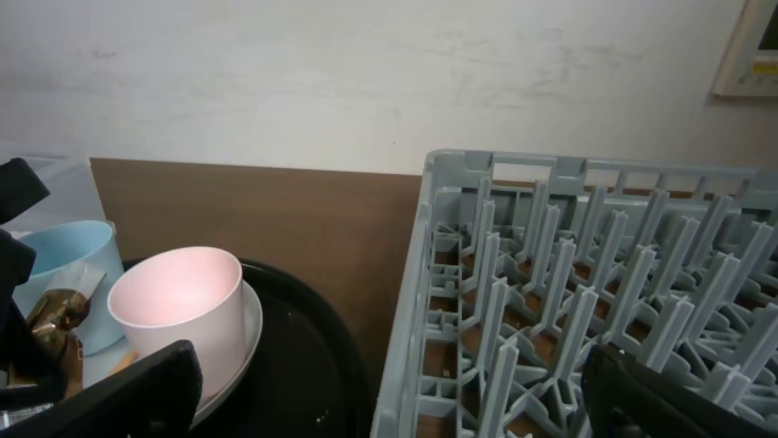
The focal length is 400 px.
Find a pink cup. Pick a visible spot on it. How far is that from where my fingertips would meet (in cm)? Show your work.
Where the fingertips would meet: pixel (384, 363), depth: about 9.5 cm
Pink cup: pixel (176, 296), depth: about 27.5 cm
Ahead = object depth - fingertip depth = 27.5 - 9.5 = 18.0 cm
Right of the fingertips: about -14.6 cm
Down from the fingertips: about 2.0 cm
Total distance = sqrt(ahead^2 + right^2 + down^2) = sqrt(18.0^2 + (-14.6)^2 + 2.0^2) = 23.3 cm
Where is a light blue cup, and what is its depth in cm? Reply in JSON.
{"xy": [79, 241], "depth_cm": 30.4}
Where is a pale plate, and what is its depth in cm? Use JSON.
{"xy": [101, 363], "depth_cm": 29.6}
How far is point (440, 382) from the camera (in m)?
0.265
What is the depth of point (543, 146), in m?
0.576
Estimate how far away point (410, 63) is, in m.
0.547
